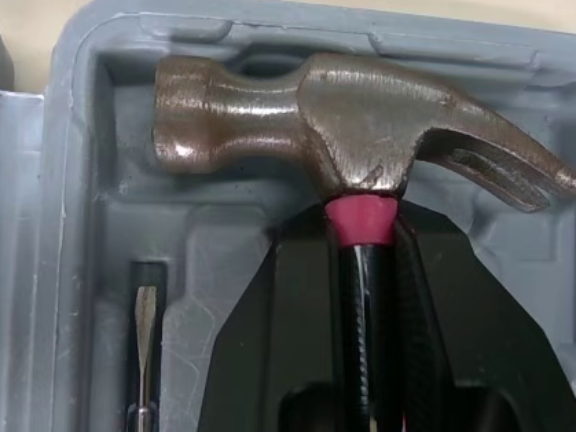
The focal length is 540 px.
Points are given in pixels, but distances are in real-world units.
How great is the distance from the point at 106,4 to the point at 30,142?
1.08 inches

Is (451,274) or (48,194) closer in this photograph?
(451,274)

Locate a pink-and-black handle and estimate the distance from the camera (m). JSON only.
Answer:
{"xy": [364, 318], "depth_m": 0.084}

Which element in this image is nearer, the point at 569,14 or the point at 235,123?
the point at 235,123

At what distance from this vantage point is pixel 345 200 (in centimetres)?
9.0

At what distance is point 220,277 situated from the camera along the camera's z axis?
10.1cm

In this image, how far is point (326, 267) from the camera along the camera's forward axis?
75mm

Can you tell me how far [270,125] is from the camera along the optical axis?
9.0 cm

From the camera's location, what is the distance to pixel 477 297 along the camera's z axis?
6.8cm

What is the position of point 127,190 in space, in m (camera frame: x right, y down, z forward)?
(-0.029, -0.005, 0.098)

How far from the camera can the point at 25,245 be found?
0.316ft

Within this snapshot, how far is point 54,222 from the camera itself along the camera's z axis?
3.81 inches

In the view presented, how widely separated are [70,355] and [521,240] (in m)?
0.090

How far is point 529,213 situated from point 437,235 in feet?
0.141

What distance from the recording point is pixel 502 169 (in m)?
0.097

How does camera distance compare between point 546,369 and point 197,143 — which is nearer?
point 546,369

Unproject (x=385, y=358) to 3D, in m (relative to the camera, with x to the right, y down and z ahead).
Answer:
(0.015, 0.022, 0.083)

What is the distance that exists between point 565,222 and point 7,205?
0.362 ft

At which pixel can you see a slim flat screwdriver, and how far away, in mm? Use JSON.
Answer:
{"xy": [143, 394], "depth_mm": 98}
